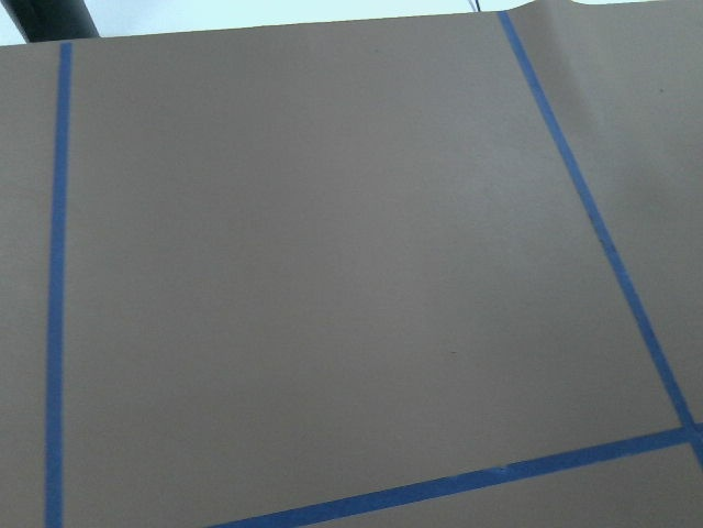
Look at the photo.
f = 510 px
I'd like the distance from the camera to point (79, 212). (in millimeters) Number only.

367

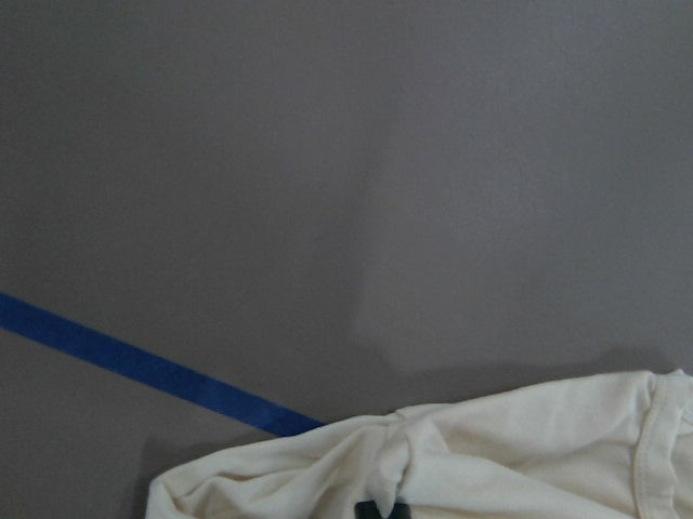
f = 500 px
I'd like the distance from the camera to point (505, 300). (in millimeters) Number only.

204

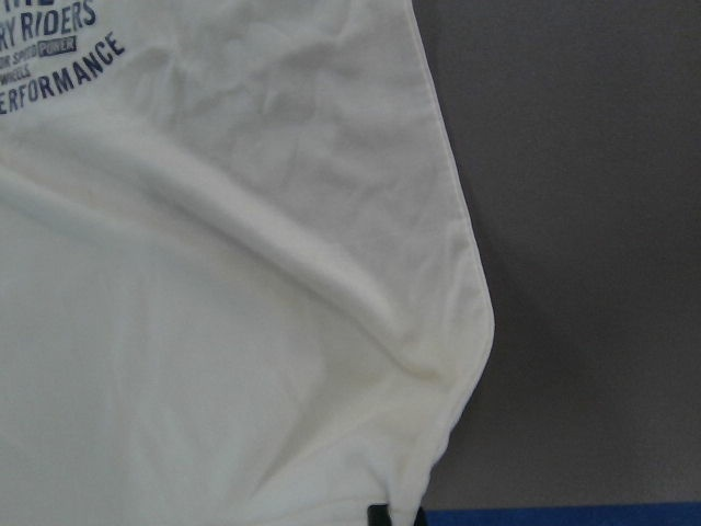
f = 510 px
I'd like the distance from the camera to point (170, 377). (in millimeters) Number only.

225

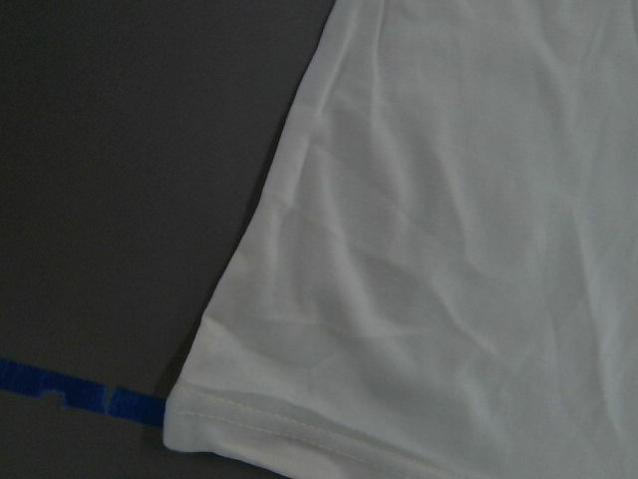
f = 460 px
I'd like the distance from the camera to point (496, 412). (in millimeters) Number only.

188

